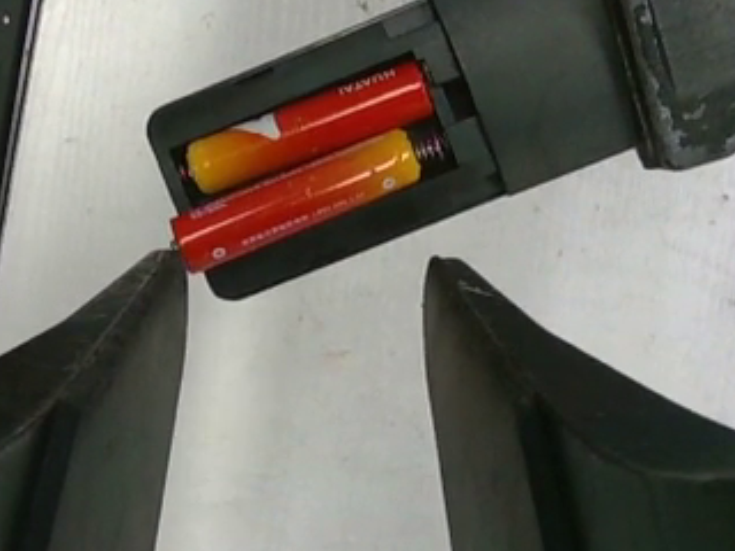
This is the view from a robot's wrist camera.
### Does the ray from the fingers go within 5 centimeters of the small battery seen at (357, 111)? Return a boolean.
true

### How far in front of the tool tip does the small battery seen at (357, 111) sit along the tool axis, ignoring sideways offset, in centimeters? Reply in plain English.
Approximately 2 centimeters.

